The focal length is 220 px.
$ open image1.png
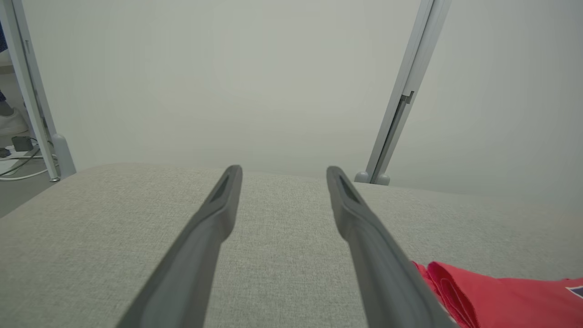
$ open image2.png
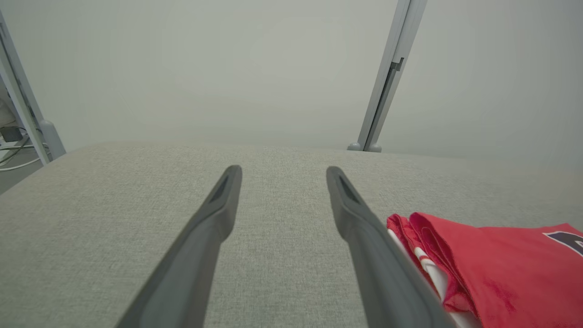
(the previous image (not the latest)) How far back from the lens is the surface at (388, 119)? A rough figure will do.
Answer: Close to 25 inches.
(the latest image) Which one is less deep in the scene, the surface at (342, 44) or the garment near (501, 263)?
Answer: Going with the garment near (501, 263).
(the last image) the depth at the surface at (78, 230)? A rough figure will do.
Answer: It's 8 inches away.
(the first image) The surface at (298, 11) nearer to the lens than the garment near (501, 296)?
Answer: no
